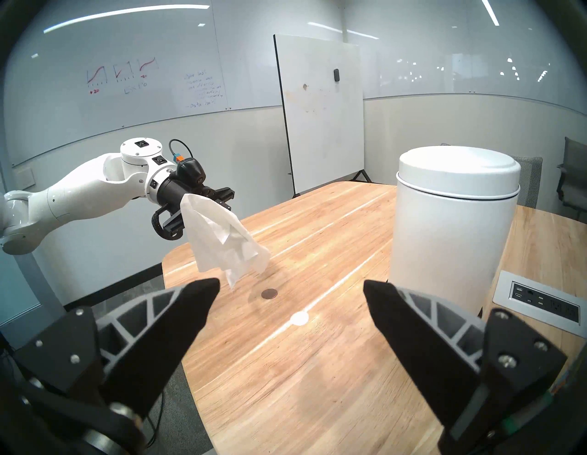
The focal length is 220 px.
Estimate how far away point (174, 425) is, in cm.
79.4
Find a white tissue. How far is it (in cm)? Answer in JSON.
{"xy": [221, 242], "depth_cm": 29.3}
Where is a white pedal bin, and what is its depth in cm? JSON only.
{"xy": [457, 193], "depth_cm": 23.4}
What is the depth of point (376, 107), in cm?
264.6
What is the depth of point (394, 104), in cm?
246.3
